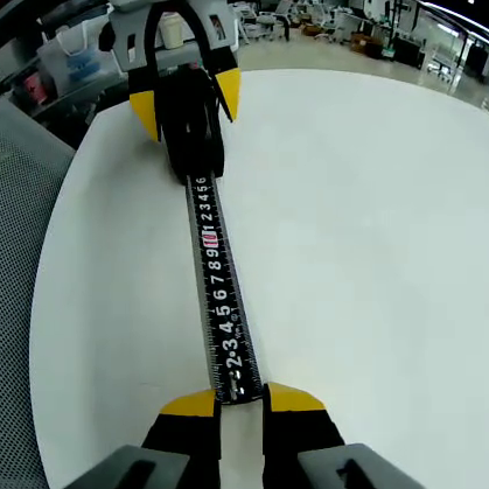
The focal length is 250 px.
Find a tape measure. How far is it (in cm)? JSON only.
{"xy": [235, 374], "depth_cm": 12.0}
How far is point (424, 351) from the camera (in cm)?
12.7
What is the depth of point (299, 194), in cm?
18.6
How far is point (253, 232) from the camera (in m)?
0.17
